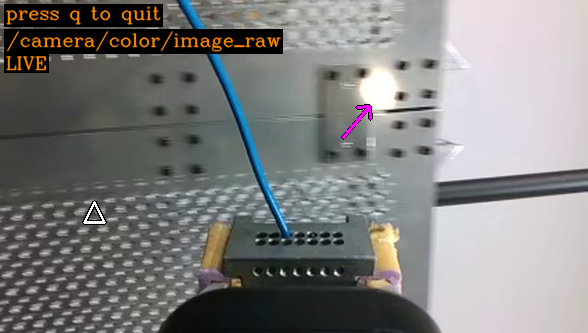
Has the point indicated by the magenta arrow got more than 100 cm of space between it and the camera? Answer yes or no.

no

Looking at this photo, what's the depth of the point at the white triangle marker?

42.6 cm

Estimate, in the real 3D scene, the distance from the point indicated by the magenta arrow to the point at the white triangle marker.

30.0 cm

